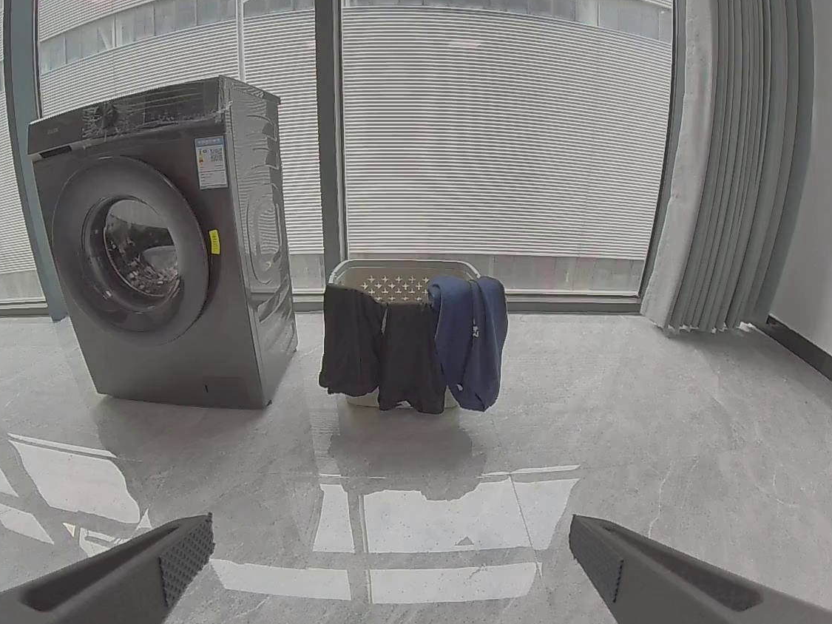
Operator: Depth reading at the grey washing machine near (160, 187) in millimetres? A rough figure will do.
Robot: It's about 730 millimeters away.
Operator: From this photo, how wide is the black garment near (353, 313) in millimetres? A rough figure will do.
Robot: Something like 135 millimeters.
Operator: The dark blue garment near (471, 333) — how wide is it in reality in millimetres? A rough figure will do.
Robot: Looks like 160 millimeters.
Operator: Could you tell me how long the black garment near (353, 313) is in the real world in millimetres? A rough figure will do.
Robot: Around 247 millimeters long.
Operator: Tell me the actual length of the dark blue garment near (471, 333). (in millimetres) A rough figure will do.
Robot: Around 307 millimeters long.
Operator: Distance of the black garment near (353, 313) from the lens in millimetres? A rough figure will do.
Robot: The camera is 884 millimeters from the black garment near (353, 313).
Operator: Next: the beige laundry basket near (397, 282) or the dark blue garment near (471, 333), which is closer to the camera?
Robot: The closer one is the dark blue garment.
